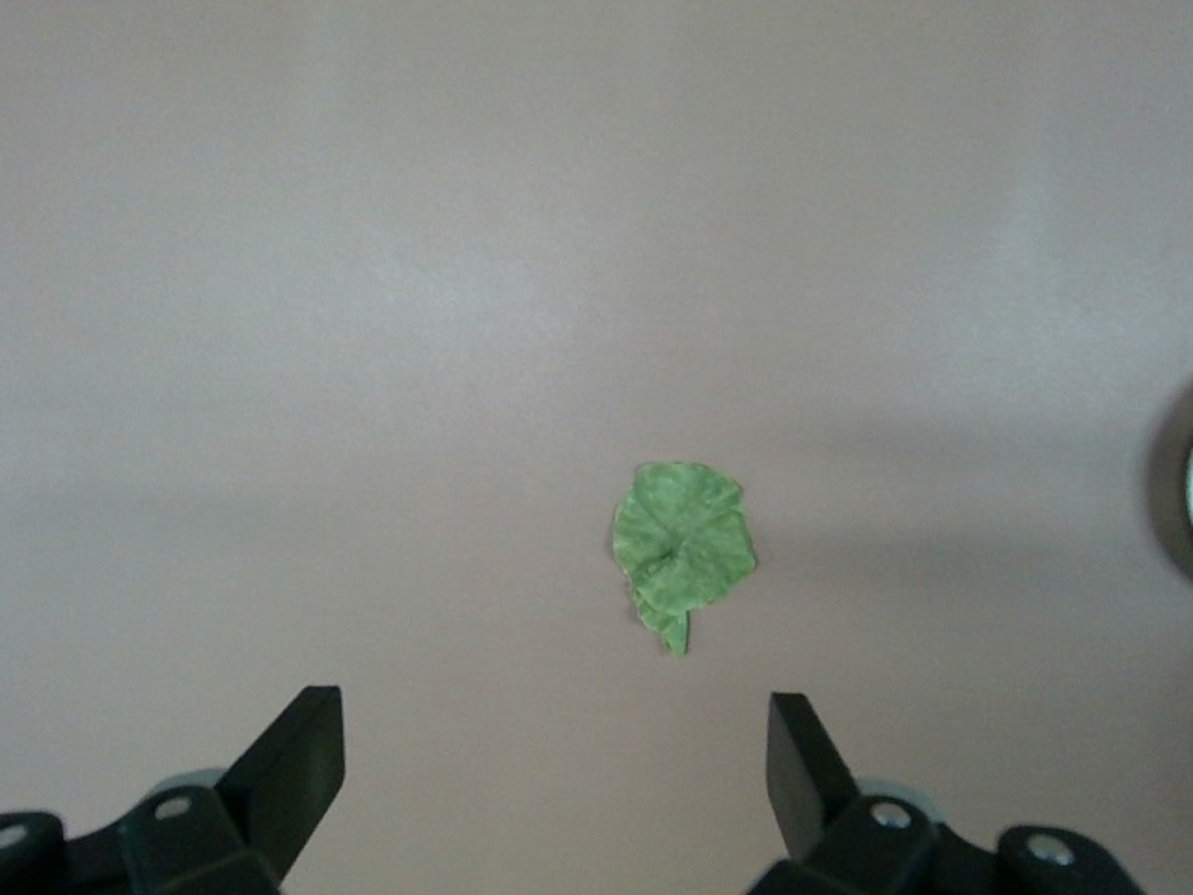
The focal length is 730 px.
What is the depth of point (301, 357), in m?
0.565
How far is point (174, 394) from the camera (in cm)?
57.9
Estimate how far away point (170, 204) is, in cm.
55.9
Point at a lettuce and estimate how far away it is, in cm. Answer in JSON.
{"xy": [685, 549], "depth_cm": 55.0}
